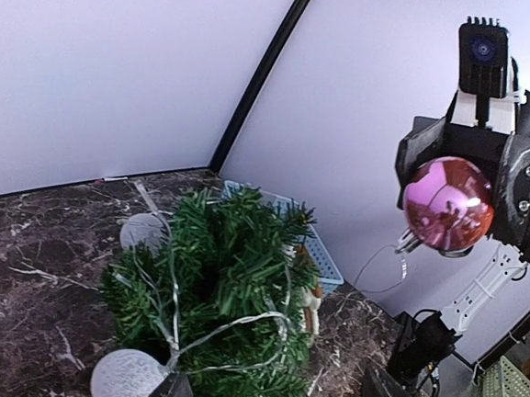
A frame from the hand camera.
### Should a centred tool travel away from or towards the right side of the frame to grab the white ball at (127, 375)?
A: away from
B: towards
A

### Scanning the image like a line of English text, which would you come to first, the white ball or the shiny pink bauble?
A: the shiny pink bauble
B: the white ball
B

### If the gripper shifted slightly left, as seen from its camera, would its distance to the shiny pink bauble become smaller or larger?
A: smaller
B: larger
B

